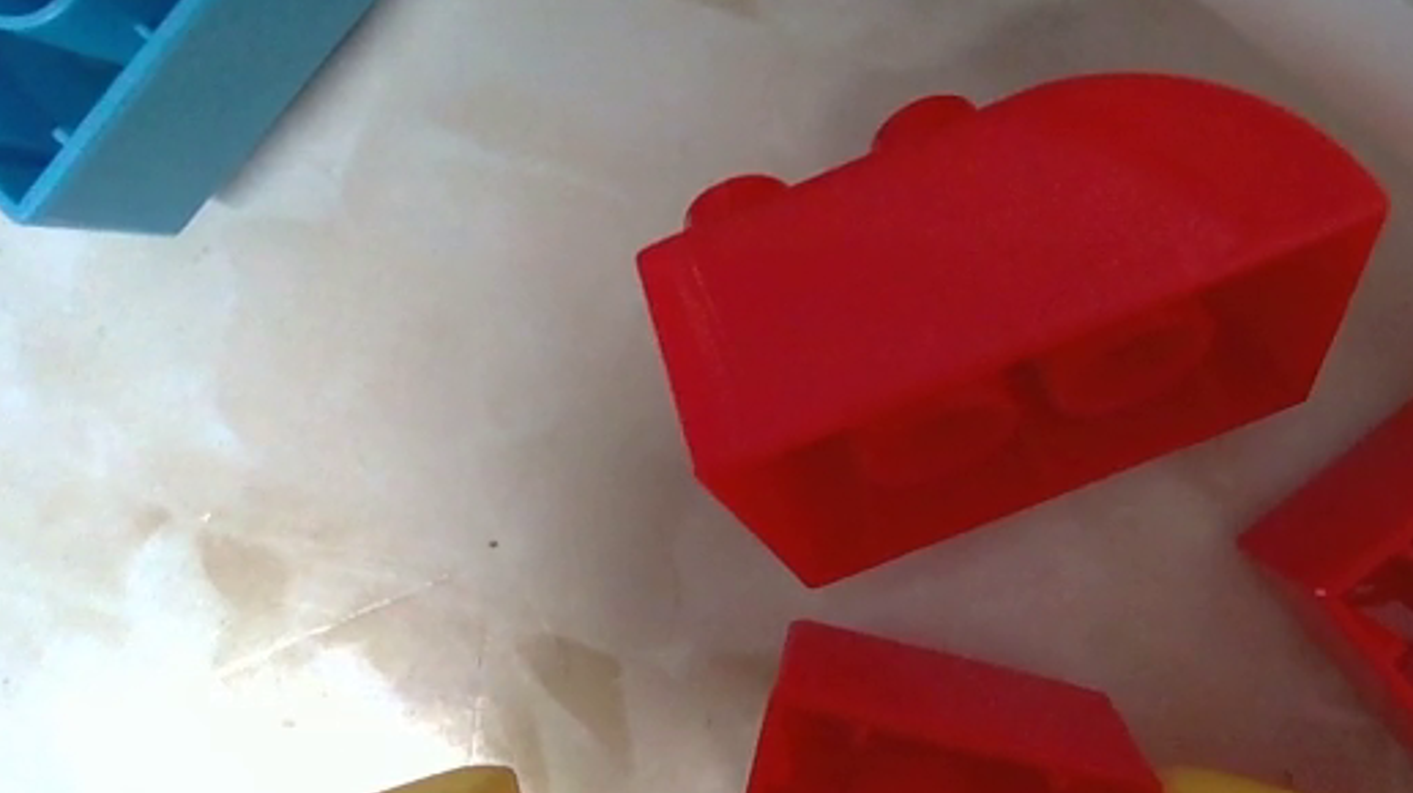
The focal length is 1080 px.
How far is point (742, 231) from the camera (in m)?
0.077
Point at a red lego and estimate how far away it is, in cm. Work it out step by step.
Position in the image: (1069, 280)
Edge pixels: (681, 417), (1352, 158)
Span in pixels = √((1352 − 681)² + (417 − 158)²) = 719 px
Real span ≈ 4.7 cm
Distance from the camera = focal length × real span ÷ span in pixels = 1080 × 4.7 ÷ 719 = 7.1 cm
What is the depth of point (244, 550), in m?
0.110
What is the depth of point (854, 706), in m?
0.088
